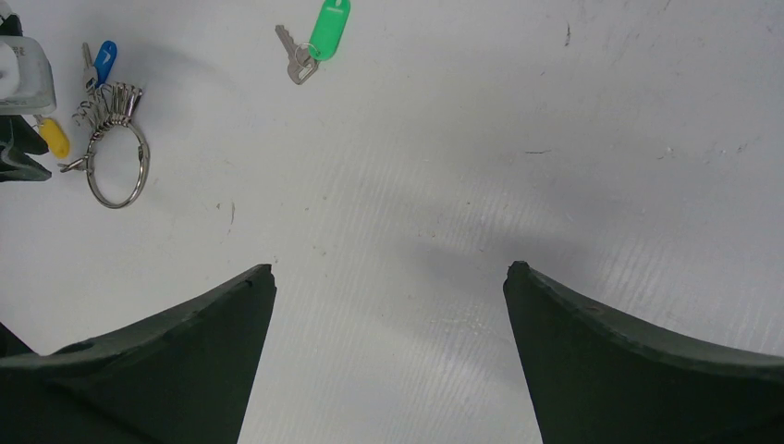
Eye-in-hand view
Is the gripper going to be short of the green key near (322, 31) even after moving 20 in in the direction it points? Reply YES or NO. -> NO
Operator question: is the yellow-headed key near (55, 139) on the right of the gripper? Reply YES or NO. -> NO
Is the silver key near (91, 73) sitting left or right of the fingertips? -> Left!
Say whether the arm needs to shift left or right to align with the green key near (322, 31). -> Left!
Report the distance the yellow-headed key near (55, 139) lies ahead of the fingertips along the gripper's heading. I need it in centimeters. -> Approximately 24 cm.
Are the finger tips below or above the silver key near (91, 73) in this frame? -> Below.
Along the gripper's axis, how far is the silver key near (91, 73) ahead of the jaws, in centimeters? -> About 28 cm.
